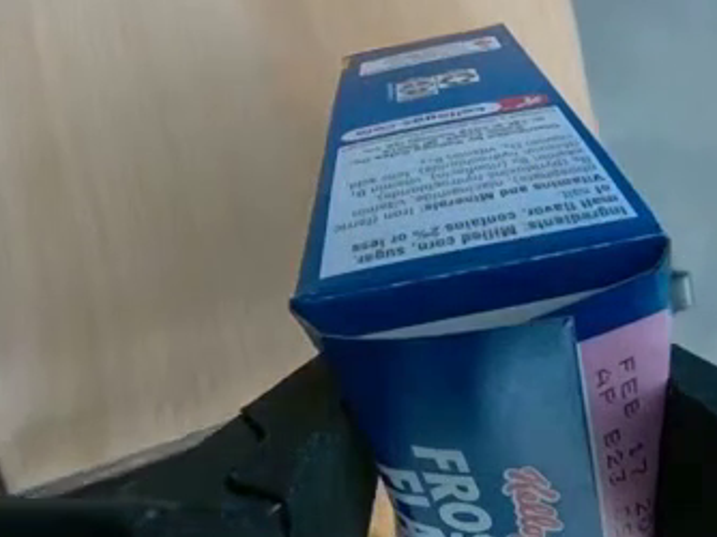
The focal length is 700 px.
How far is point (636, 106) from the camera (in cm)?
146.2
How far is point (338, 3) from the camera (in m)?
0.20
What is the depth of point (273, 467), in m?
0.06
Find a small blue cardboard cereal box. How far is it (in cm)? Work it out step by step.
Pixel: (481, 299)
Edges: (303, 322), (668, 322)
Apparent size = 668 - 303 = 365 px
Physical size ≈ 4.1 cm
Distance from the camera = focal length * physical size / apparent size = 700 * 4.1 / 365 = 7.9 cm
